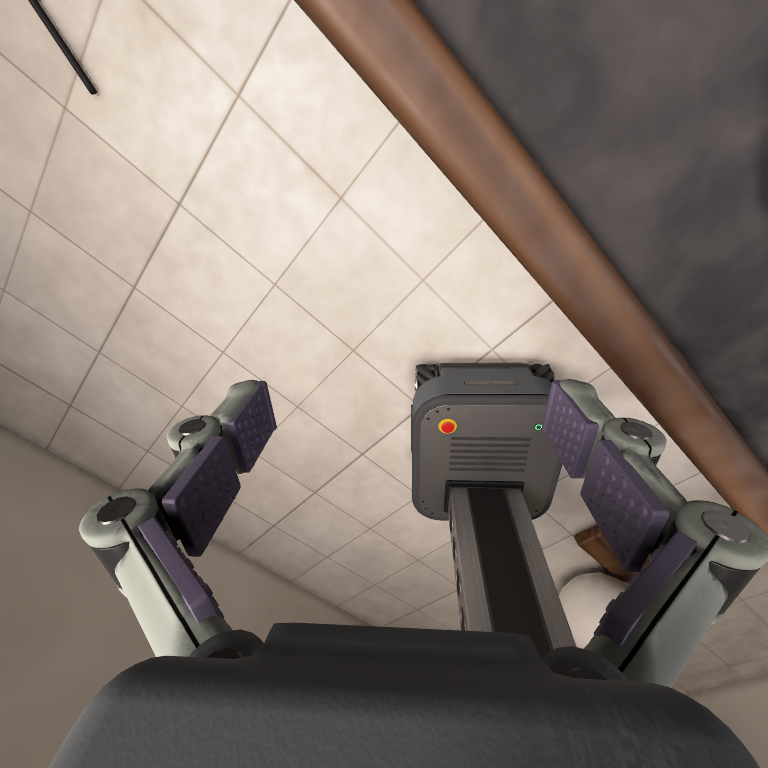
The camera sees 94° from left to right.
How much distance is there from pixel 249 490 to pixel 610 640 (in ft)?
5.17

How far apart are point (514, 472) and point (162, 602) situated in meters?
1.04

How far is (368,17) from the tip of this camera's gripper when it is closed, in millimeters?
164

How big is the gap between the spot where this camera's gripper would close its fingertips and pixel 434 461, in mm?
891

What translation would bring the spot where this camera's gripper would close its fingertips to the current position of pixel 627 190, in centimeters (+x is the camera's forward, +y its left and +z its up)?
(4.9, -12.1, 11.0)

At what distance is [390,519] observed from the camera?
1504mm

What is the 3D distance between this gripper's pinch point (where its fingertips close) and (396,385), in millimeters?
1028

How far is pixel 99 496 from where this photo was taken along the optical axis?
1447mm

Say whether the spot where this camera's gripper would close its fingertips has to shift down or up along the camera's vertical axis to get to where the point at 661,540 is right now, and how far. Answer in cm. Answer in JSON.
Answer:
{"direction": "down", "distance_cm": 3.1}

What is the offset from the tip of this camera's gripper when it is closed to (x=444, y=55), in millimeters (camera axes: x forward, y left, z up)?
(17, -18, 152)

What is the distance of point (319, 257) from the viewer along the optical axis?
975mm

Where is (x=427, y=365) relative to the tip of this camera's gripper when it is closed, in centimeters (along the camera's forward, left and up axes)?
(92.5, -12.2, 6.3)

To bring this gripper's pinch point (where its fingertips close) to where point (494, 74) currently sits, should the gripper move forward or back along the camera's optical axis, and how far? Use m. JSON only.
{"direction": "forward", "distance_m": 0.029}

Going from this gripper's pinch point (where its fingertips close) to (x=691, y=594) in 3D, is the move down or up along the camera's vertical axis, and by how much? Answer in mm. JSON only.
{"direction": "down", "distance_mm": 32}

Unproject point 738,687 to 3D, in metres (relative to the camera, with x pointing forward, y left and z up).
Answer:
(1.999, -1.992, -1.706)

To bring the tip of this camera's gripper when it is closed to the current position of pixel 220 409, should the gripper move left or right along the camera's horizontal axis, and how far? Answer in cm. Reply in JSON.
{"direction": "left", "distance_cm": 6.4}

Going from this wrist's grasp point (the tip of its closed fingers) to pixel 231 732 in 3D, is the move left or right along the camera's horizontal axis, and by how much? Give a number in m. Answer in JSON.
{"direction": "left", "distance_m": 0.025}

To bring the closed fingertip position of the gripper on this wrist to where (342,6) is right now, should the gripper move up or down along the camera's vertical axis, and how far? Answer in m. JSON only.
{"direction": "up", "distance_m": 0.167}

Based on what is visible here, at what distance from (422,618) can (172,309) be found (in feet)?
6.17

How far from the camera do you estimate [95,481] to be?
1470mm
